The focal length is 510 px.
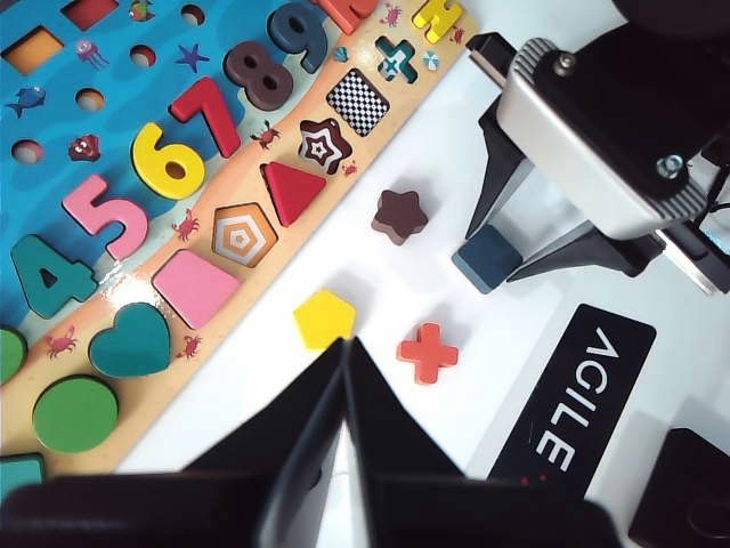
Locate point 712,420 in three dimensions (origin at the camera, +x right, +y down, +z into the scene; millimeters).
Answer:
(248, 105, 379)

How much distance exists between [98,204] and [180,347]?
81mm

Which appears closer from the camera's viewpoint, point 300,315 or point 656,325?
point 300,315

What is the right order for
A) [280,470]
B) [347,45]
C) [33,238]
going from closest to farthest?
[280,470]
[33,238]
[347,45]

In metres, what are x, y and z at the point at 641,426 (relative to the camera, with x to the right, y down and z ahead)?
(0.187, 0.104, 0.361)

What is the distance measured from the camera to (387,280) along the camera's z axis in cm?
31.2

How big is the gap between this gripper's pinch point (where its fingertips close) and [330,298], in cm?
15.2

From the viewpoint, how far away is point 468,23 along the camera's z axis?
0.371 m

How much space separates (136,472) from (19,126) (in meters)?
0.175

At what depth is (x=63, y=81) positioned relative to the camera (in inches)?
10.07

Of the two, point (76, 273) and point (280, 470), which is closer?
point (280, 470)

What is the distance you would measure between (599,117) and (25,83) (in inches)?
10.11

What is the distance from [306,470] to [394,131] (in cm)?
27.0

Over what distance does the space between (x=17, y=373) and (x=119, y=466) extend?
0.208ft

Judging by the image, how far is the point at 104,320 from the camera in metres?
0.252

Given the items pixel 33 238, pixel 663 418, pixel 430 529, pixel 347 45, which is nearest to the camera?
pixel 430 529

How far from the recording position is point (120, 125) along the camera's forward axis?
0.264 meters

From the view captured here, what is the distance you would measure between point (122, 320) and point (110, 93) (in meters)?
0.116

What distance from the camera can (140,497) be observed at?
0.061 m

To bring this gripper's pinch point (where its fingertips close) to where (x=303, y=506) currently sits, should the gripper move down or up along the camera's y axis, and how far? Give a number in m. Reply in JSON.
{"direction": "down", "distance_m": 0.023}

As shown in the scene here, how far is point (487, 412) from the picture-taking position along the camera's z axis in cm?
30.2

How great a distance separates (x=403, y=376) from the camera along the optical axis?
29.8cm

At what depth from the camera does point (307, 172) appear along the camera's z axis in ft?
0.975

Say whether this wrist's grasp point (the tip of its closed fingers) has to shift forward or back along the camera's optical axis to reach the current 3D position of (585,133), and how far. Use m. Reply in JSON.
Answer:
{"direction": "forward", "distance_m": 0.022}

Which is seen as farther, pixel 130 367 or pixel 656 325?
pixel 656 325

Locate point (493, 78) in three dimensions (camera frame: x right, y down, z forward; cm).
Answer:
(6.3, -10.4, 27.0)

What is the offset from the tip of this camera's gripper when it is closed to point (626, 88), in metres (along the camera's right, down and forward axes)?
(0.087, -0.081, 0.030)
